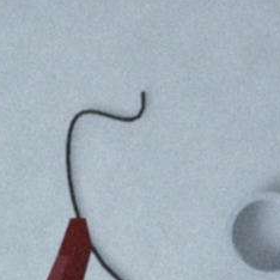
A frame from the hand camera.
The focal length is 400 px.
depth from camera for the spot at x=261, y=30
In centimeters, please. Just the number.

47.9

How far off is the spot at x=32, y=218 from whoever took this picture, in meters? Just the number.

0.551

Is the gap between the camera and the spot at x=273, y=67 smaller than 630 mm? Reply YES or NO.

YES

